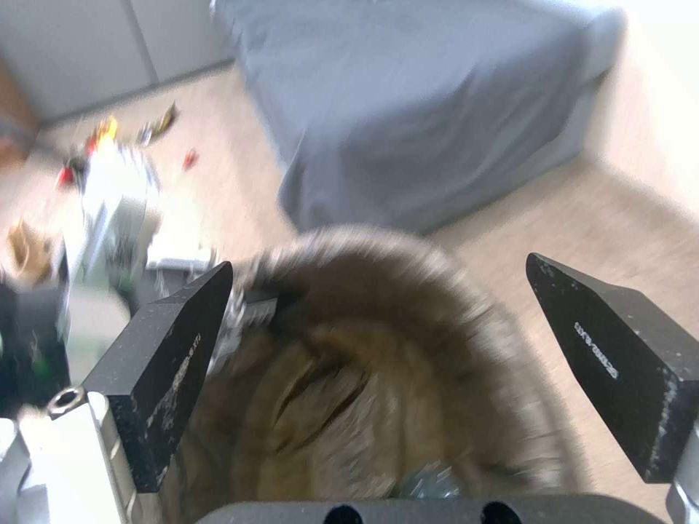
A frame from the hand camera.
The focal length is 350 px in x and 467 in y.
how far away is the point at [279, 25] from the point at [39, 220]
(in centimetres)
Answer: 90.9
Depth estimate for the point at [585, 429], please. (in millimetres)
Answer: 562
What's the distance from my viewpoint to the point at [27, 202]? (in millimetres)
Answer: 1203
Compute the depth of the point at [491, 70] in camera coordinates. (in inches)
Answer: 24.9
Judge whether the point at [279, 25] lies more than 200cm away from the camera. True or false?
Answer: False.
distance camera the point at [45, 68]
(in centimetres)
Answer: 152.0
